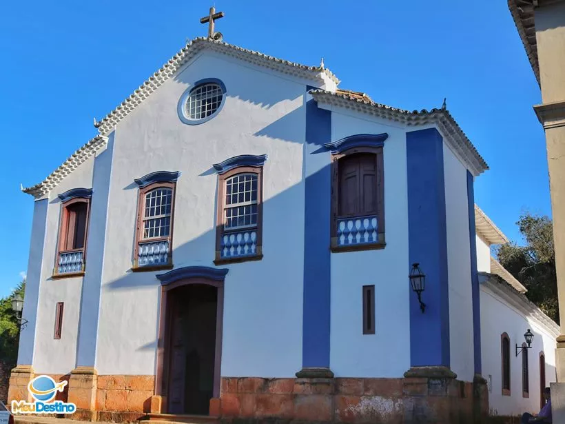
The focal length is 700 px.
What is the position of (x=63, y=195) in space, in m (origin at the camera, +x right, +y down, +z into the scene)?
(-6.39, -0.48, 20.28)

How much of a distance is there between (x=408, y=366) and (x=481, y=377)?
2.79 m

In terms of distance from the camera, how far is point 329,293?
14867 mm

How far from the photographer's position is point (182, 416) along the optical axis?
1619 centimetres

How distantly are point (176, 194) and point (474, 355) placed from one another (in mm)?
8190

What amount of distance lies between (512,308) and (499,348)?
2306 mm

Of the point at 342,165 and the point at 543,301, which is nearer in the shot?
the point at 342,165

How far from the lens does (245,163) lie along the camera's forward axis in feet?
55.1

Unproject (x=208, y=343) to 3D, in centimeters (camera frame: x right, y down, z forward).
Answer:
(-204, 363, 1922)

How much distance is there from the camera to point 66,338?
18984mm

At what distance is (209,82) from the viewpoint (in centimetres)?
1817

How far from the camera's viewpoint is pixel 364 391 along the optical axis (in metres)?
14.0

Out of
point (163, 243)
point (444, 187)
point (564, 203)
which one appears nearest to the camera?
point (564, 203)

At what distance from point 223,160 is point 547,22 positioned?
873 centimetres

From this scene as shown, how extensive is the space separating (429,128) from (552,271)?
20280 millimetres

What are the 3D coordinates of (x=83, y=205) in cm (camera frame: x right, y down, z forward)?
(-573, -18, 2008)

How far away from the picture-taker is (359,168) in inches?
606

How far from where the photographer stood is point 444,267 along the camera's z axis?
14.0m

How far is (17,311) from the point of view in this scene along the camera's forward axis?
20359 mm

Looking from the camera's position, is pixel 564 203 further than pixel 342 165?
No

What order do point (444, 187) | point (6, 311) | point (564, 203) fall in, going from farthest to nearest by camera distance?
1. point (6, 311)
2. point (444, 187)
3. point (564, 203)

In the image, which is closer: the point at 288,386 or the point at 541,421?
the point at 541,421

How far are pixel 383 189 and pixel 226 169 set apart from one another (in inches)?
168
